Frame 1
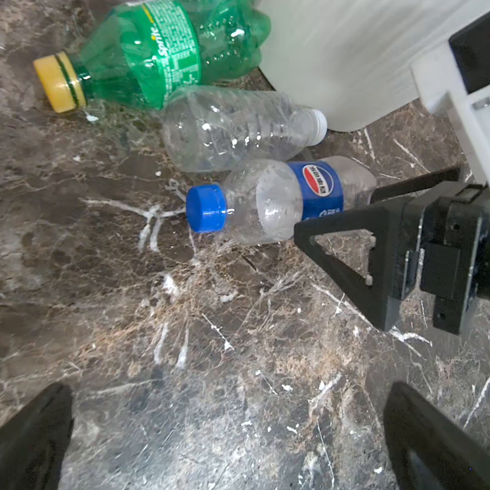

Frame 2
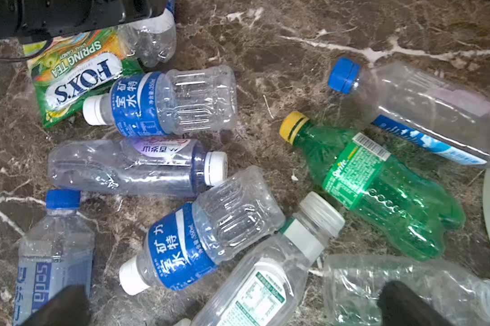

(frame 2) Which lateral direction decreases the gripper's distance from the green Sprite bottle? Right
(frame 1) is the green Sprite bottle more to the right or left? Left
